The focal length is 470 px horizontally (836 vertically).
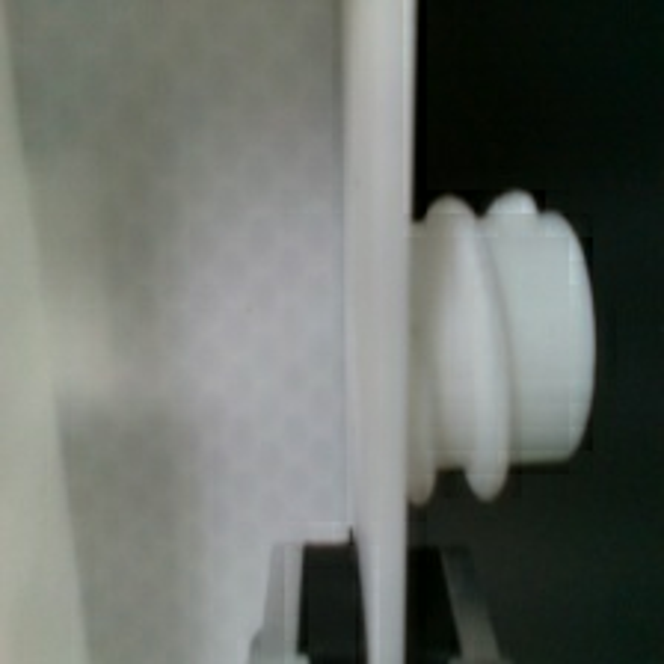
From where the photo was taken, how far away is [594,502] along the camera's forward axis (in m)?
0.122

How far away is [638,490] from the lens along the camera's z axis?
0.400ft

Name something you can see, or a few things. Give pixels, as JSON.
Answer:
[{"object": "cabinet", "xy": [380, 268]}, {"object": "ribbed white round knob", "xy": [511, 342]}]
